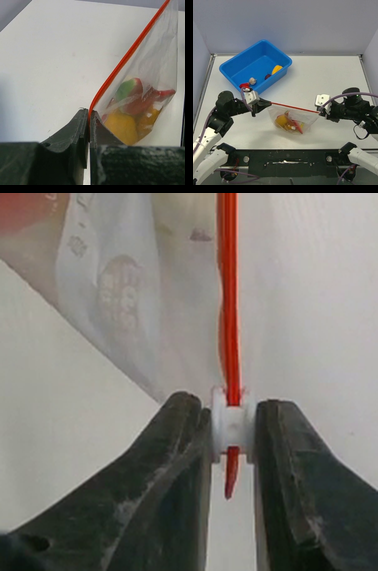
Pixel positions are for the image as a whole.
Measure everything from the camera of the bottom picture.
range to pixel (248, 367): 423mm
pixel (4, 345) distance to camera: 395mm
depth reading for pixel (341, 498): 88mm
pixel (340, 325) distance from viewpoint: 432mm
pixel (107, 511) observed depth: 86mm
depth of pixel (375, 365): 438mm
